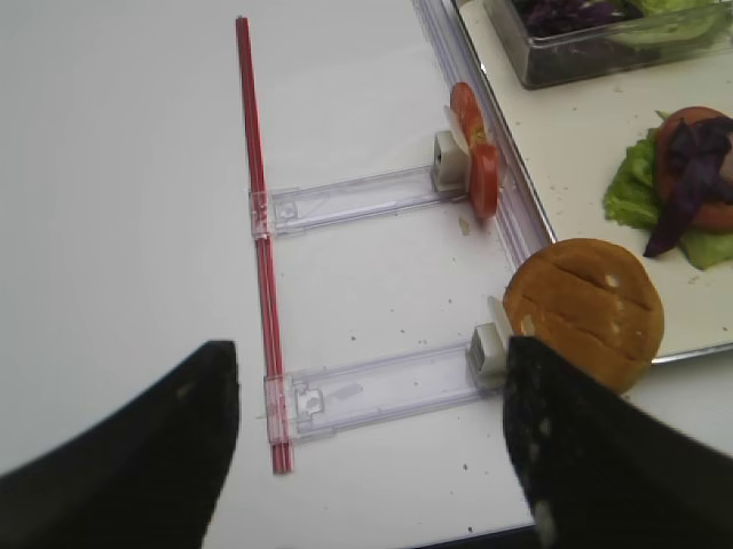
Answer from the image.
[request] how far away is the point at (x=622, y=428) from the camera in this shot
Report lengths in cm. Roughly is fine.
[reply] 8 centimeters
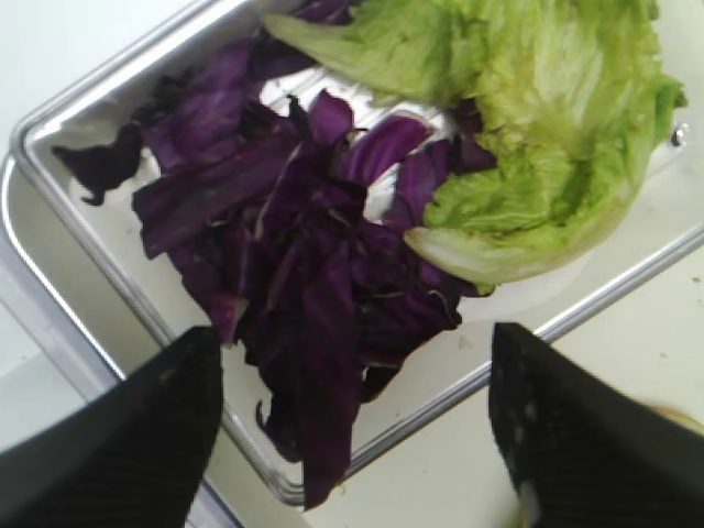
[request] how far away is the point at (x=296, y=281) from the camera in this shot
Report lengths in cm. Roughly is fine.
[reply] 18 centimeters
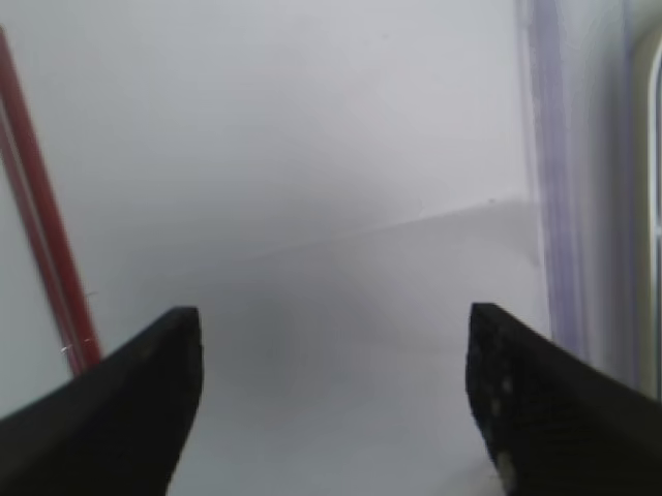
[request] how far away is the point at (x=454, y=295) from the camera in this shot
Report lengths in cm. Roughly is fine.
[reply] 18 centimeters
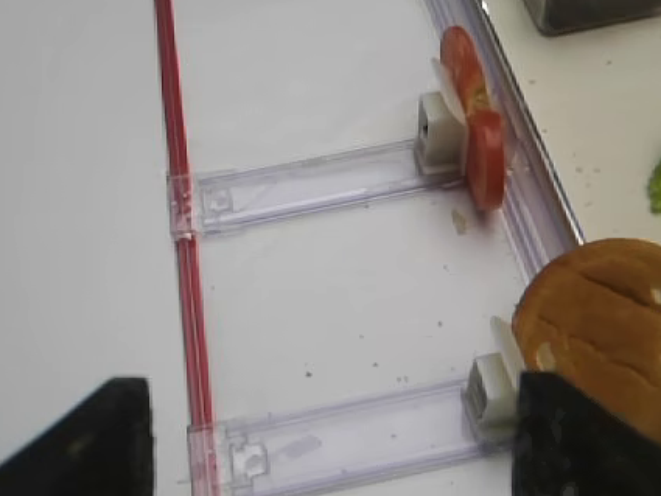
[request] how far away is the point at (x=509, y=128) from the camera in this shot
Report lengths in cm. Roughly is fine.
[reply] 41 centimeters
